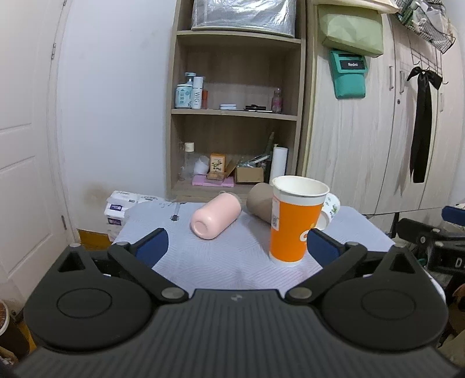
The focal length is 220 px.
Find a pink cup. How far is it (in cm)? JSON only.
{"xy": [216, 215], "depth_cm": 37.8}
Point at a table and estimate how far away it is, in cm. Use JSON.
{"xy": [221, 261], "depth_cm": 32.7}
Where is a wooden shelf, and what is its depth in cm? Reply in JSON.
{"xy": [235, 113], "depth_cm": 73.4}
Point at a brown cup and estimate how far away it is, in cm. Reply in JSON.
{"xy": [260, 202], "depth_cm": 44.3}
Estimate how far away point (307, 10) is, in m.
0.590
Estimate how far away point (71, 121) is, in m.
0.993
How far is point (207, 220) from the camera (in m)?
0.364
